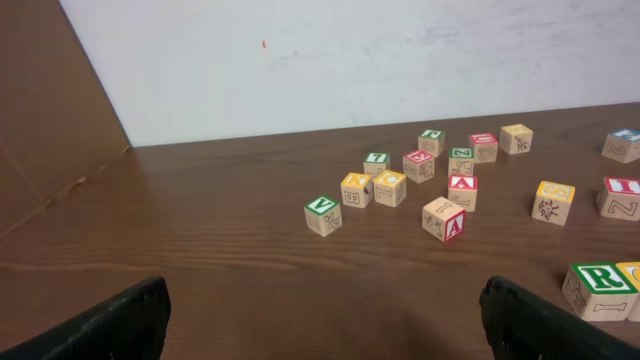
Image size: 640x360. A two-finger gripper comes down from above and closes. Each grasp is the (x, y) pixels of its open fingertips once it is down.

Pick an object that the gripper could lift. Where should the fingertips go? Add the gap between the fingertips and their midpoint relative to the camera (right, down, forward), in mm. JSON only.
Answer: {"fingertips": [[299, 219], [346, 230]], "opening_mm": 60, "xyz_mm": [0, 50, 372]}

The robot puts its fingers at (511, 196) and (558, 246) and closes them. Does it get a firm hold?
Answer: No

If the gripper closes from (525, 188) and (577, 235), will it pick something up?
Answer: Yes

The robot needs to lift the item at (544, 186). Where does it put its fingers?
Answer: [[522, 203], [581, 216]]

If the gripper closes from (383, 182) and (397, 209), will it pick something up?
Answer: Yes

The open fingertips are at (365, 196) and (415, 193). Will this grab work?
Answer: No

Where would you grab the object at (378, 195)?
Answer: [[387, 208], [410, 187]]

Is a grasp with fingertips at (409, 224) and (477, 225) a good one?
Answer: Yes

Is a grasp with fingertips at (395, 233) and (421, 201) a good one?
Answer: No

